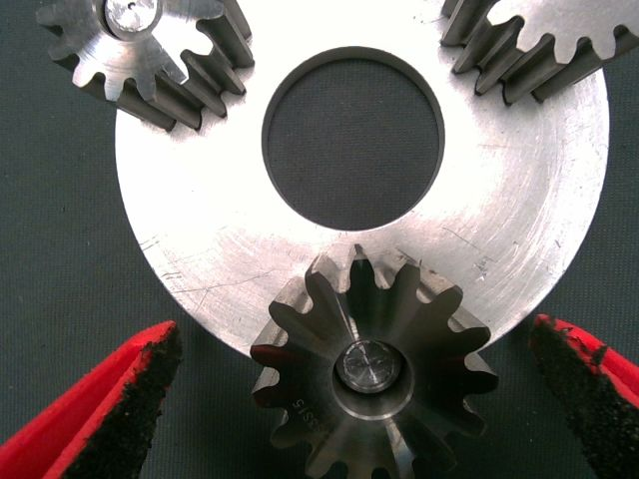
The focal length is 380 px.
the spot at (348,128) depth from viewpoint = 112 millimetres
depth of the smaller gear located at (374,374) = 84 millimetres
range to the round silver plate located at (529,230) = 105 millimetres
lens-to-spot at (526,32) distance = 78 millimetres
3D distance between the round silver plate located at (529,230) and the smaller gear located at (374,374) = 59 millimetres
